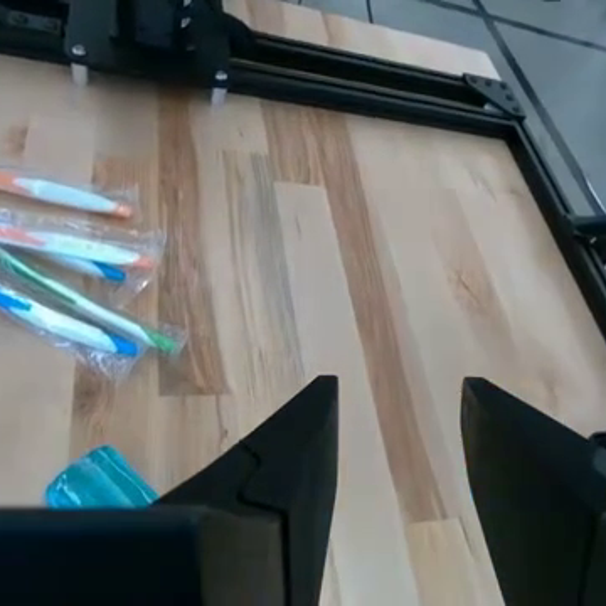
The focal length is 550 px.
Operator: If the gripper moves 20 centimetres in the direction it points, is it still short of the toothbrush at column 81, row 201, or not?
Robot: Yes
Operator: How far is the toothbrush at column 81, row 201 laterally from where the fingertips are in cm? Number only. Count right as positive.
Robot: -18.6
